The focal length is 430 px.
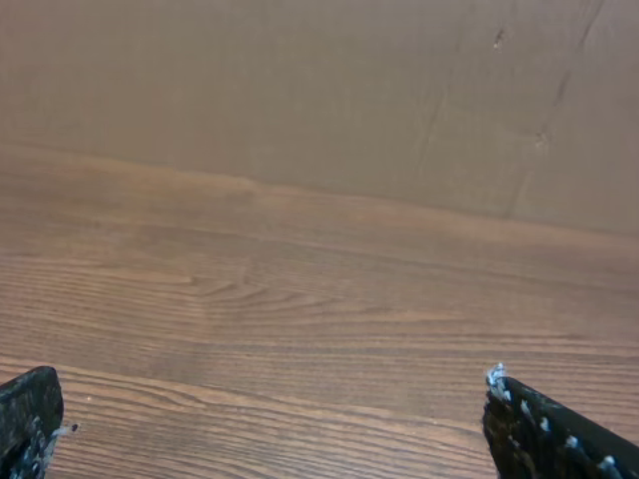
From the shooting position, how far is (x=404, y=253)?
507 millimetres

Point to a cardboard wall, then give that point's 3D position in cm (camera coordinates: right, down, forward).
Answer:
(254,80), at (-8.5, -20.7, 55.9)

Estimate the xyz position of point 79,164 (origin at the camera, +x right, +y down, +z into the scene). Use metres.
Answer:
(-0.331, -0.104, 0.567)

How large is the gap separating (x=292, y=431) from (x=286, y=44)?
452 mm

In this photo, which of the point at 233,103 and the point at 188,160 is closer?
the point at 233,103

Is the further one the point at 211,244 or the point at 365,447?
the point at 211,244

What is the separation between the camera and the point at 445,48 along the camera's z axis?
1.793ft

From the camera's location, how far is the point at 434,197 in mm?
640

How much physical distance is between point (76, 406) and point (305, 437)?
14.7 centimetres

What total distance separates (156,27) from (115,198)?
0.732 feet

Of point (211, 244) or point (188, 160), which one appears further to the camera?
point (188, 160)

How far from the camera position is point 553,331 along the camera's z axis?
42.6 centimetres

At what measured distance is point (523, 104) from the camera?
0.581 metres

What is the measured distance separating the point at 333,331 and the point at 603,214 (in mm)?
504

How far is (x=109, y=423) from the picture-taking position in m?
0.256

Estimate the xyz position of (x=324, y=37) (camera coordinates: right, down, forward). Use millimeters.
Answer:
(5, -250, 537)

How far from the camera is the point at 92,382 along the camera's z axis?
278 mm

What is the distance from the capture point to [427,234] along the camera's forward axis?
55.9 centimetres
